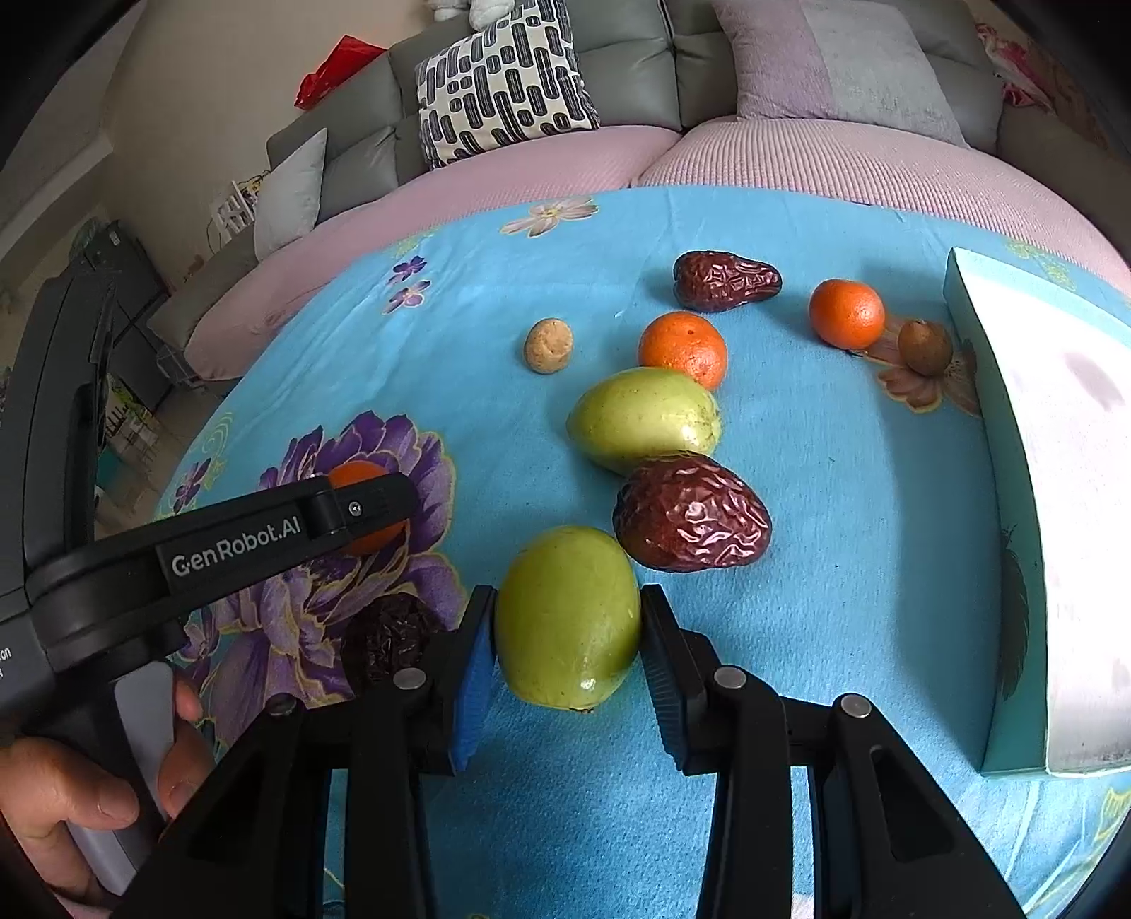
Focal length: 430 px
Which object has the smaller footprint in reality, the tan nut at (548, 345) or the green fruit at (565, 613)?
the tan nut
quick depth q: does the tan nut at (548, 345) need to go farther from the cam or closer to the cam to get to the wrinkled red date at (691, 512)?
closer
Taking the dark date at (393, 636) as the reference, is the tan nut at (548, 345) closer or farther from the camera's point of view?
farther
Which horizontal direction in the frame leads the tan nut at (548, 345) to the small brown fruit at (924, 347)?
right
